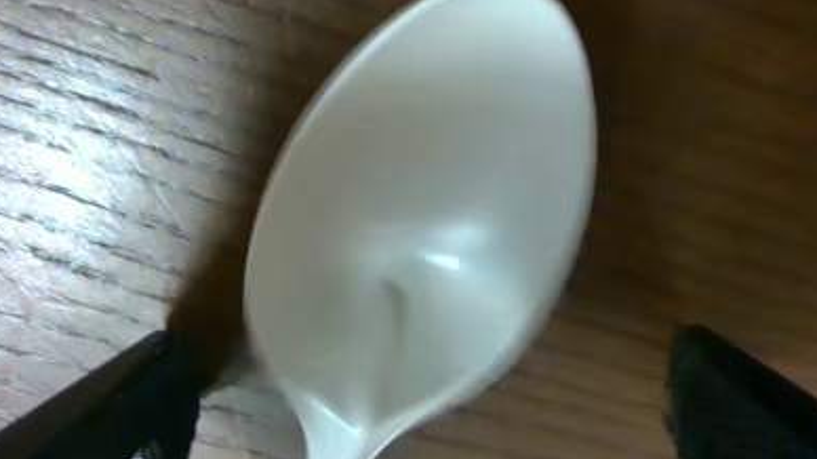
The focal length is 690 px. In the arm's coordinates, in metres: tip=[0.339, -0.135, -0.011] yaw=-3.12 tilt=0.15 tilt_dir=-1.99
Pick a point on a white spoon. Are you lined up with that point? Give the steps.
White spoon: at (422, 211)
Going straight down, the gripper lands at: (417, 384)
Offset right in the image: about 0.001 m
Offset up in the image: about 0.026 m
Image right, in the arm's axes = (cos(yaw), sin(yaw)) = (cos(-3.12), sin(-3.12)) = (-1.000, -0.022)
Image up, in the arm's axes = (-sin(yaw), cos(yaw)) = (0.022, -1.000)
Move = offset right * image right + offset up * image up = 0.001 * (-1.000, -0.022) + 0.026 * (0.022, -1.000) = (0.000, -0.026) m
Target = tip + move = (0.339, -0.135) + (0.000, -0.026) = (0.339, -0.161) m
Length of the move = sqrt(0.000^2 + (-0.026)^2) = 0.026 m
Lined up (within 0.02 m)? 0.026 >= 0.02, so no
